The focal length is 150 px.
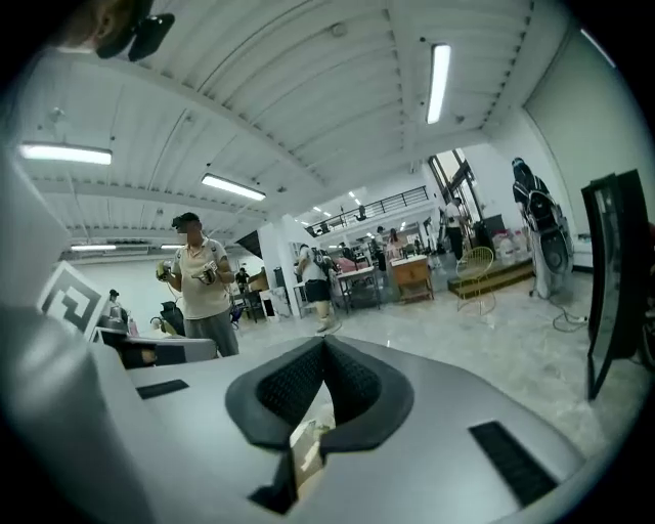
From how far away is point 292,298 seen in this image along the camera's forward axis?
3603 mm

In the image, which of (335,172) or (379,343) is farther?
(335,172)

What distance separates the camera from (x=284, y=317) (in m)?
3.485

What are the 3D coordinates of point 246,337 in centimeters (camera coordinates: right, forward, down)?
(-162.4, 273.8, 157.8)

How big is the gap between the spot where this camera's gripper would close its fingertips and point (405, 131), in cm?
310.4

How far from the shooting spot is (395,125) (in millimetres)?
1851

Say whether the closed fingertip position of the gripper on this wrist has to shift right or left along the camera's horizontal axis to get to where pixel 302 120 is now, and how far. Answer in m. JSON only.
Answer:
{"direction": "left", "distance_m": 0.293}

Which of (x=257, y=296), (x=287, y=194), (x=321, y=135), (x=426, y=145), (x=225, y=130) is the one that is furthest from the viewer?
(x=257, y=296)

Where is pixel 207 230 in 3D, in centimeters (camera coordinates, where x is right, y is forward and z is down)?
(-343.8, 378.9, -82.8)

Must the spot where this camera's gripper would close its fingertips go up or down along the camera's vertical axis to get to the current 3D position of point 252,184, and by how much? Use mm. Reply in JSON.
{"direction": "up", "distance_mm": 1466}

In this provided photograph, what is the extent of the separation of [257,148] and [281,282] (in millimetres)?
3191

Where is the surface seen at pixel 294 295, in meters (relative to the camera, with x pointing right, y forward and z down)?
(-0.766, 3.591, 0.855)

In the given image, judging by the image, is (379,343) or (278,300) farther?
(278,300)

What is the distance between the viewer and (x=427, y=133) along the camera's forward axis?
2.033 m

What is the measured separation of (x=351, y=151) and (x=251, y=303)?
4.266m

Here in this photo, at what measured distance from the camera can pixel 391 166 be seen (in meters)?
2.678

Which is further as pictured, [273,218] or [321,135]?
[273,218]

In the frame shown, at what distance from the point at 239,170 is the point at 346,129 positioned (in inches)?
69.31

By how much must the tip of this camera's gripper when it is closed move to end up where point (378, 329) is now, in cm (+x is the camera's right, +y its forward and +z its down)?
(71.2, 183.9, 89.6)

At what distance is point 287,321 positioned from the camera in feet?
10.770

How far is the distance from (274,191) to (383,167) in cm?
232.0

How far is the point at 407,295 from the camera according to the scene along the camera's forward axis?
2.561 meters

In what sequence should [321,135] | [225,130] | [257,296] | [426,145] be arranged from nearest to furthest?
1. [225,130]
2. [321,135]
3. [426,145]
4. [257,296]

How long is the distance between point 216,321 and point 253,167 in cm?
229.9

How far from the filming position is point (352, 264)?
11.639 feet

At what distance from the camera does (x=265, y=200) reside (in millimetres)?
3310

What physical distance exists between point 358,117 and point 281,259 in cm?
325.5
